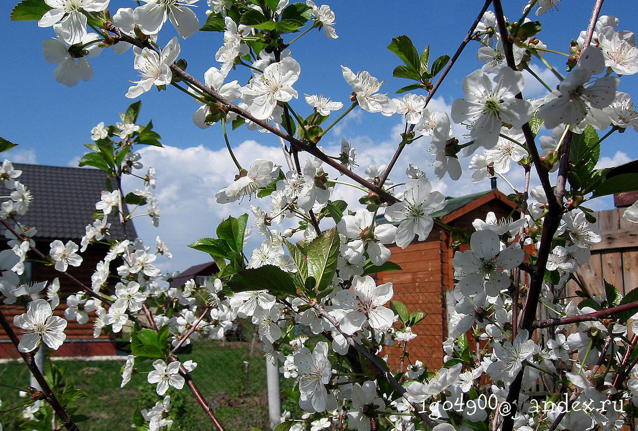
* **camera range to the white cherry blossom at (491, 104):** 21.5 centimeters
* **the white cherry blossom at (491, 104) real width:** 3.0 centimeters
